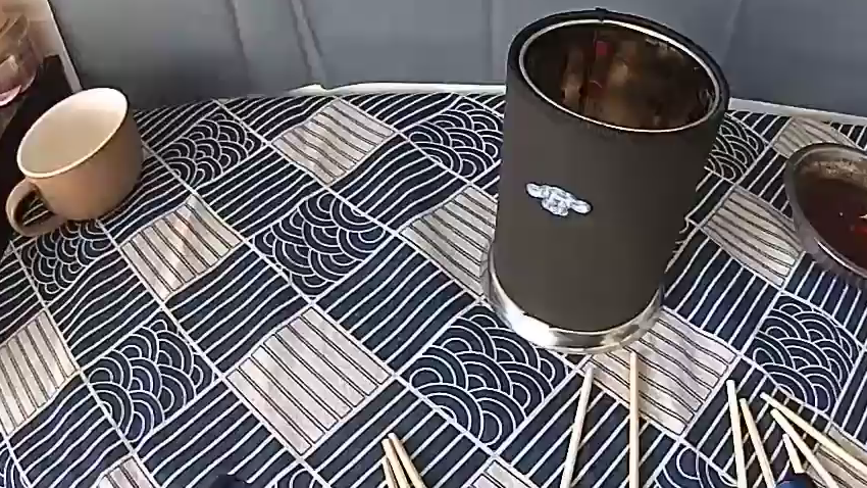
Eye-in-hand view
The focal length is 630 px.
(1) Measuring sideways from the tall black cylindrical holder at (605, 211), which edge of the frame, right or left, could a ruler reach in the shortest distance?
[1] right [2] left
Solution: 1
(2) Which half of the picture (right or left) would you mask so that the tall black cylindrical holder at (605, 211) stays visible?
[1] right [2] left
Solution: 2
